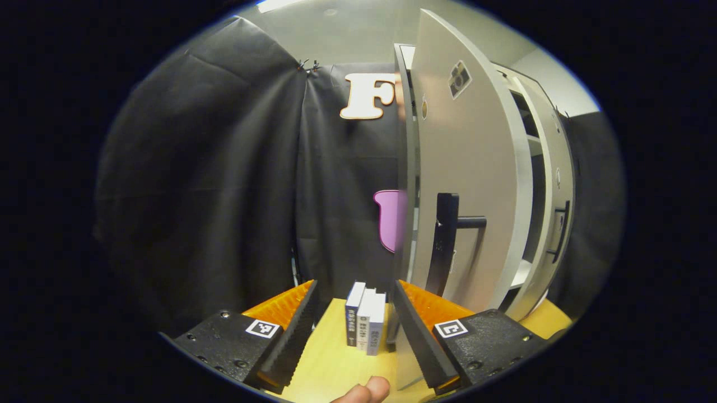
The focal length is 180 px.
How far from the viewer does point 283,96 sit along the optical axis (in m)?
0.533

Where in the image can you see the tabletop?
(330, 364)

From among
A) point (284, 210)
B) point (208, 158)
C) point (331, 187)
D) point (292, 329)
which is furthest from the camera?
point (331, 187)

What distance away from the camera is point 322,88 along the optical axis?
0.672m

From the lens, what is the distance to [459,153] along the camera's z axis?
172mm

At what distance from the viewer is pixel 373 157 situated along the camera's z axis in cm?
66.8

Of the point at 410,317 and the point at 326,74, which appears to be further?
the point at 326,74

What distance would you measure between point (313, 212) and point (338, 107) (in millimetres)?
519

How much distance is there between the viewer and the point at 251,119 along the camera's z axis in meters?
0.407

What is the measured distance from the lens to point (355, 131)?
2.184 ft

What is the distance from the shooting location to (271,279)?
51.8 cm

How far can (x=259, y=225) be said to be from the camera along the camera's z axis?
0.486 metres

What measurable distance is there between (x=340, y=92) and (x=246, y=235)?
749 millimetres

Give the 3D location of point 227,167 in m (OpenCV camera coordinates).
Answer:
(-0.329, -0.104, 0.357)

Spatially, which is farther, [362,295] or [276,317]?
[362,295]

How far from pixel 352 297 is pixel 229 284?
348 millimetres

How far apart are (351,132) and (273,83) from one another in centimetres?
39.5

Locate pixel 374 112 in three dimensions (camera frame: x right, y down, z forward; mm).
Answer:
(66, -415, 632)
